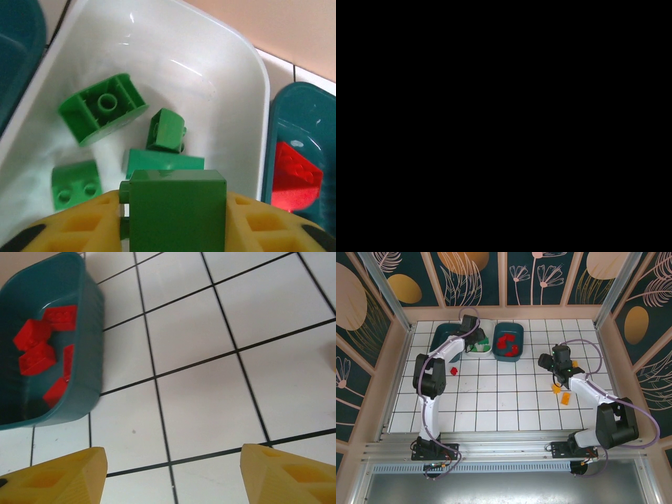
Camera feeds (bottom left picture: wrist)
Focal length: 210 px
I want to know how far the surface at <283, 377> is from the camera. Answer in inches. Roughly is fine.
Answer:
About 8 in from the camera.
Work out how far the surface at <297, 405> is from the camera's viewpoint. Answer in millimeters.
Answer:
Its depth is about 192 mm.
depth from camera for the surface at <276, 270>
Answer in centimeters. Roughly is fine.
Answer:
24 cm, roughly.
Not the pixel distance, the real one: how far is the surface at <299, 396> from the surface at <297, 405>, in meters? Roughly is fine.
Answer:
Just about 0.01 m.
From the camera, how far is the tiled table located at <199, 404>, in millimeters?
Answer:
Somewhere near 225 mm.
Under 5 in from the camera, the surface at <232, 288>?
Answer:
no
